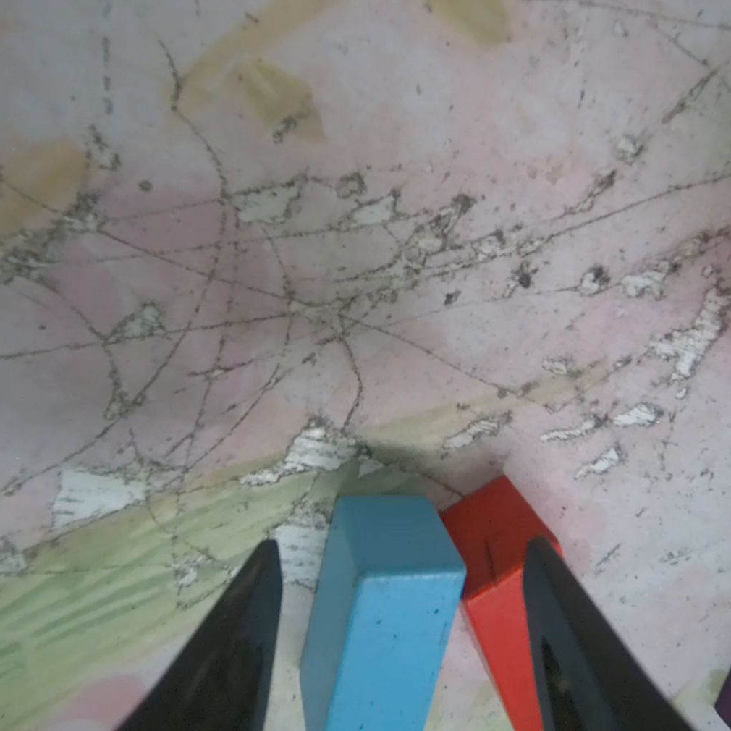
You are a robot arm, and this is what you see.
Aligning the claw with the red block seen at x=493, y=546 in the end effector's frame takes 0.024 meters to the right and 0.029 meters down.
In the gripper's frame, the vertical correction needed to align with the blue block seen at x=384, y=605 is 0.024 meters down.
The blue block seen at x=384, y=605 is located 0.026 meters from the end effector's fingertips.
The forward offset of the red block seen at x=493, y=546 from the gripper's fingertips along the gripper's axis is 0.027 meters.
